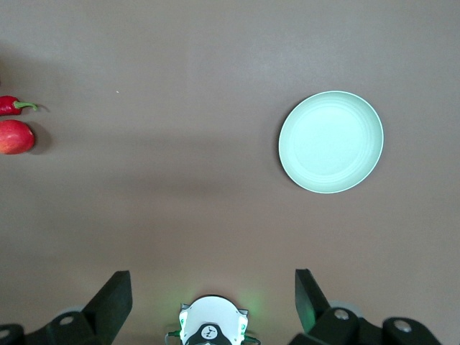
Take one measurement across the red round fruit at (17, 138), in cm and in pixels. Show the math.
Real span ~ 7.3 cm
Edges: (17, 120), (17, 153)
Apparent span = 153 - 120 = 33 px
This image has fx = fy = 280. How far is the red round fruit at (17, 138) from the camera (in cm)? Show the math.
Depth = focal length * real span / apparent span = 280 * 7.3 / 33 = 61.9 cm
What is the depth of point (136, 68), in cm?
60.4
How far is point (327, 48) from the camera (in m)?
0.571
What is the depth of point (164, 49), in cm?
59.0
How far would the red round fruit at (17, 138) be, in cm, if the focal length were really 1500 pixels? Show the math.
Depth = focal length * real span / apparent span = 1500 * 7.3 / 33 = 331.8 cm
